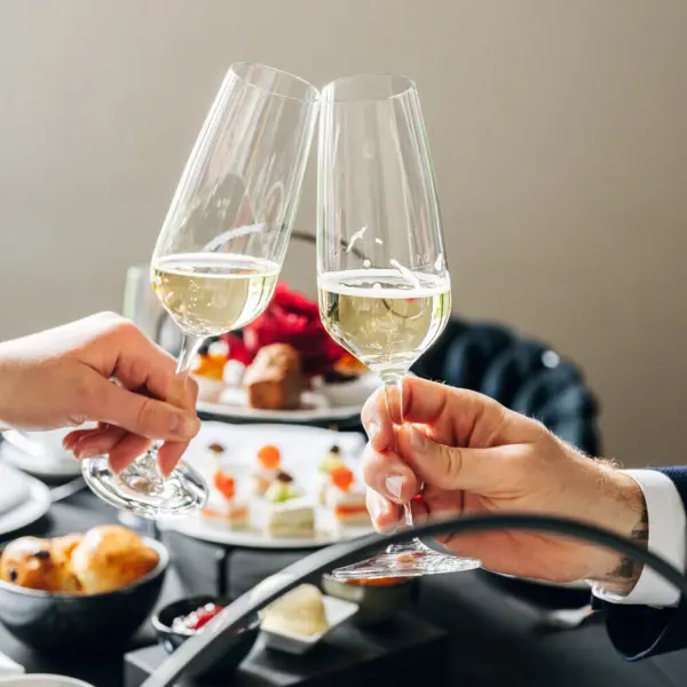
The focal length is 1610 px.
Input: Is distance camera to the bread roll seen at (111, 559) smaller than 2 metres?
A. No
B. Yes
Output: B.
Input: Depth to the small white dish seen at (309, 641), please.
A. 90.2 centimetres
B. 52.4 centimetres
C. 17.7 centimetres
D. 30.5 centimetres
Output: A.
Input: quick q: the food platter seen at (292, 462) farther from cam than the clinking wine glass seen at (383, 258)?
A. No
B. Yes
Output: B.
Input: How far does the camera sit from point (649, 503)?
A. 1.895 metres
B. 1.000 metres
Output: B.
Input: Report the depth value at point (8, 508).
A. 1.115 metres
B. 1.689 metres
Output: A.
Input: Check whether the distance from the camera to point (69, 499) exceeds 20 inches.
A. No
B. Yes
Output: B.
